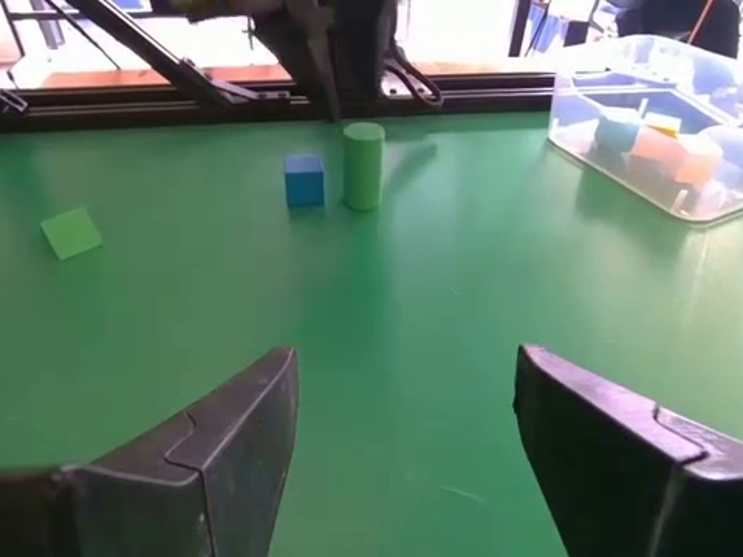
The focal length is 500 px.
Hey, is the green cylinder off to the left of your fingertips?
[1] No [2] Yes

[2] Yes

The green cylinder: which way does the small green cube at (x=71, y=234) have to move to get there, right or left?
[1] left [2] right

[2] right

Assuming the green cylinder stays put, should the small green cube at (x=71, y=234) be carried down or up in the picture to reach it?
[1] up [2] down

[1] up

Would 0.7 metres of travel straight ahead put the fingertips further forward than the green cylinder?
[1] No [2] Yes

[2] Yes

